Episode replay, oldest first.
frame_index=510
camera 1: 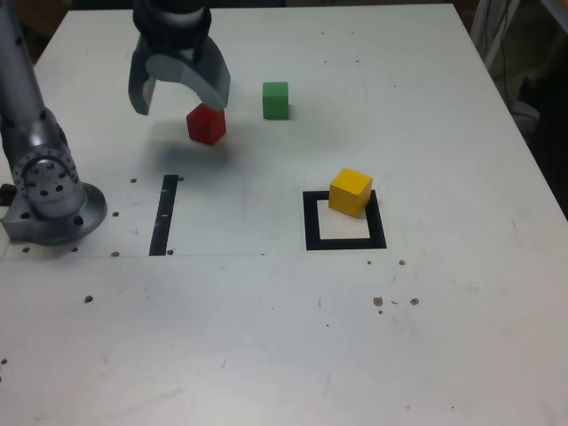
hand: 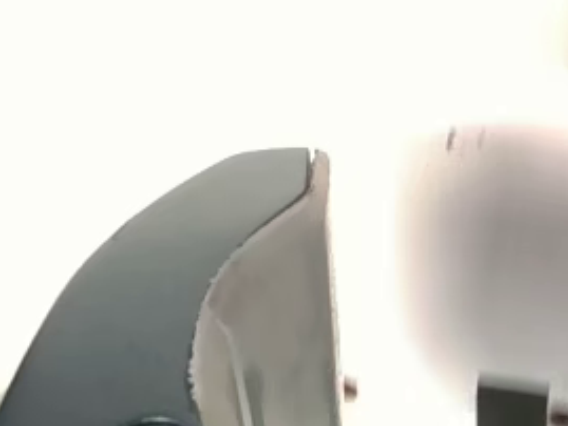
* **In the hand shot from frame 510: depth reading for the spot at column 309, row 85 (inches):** 8.7
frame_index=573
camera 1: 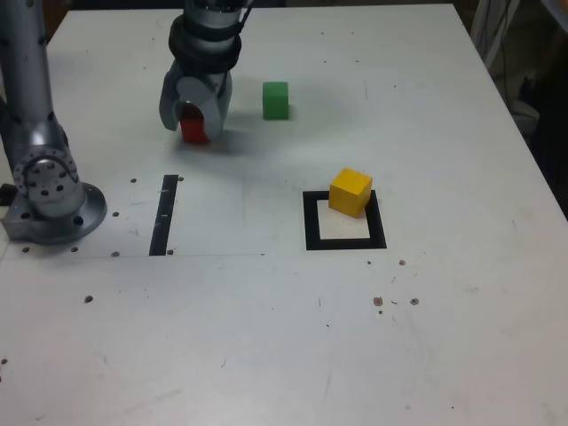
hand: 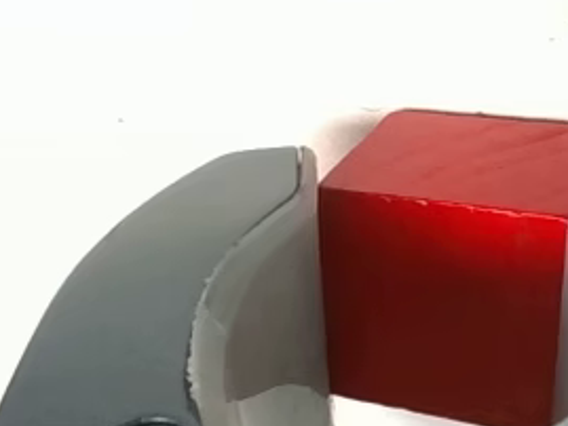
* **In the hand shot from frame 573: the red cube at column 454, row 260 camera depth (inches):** 4.5
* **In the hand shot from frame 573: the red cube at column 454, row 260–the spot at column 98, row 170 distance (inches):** 4.4
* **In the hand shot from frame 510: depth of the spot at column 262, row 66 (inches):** 8.8
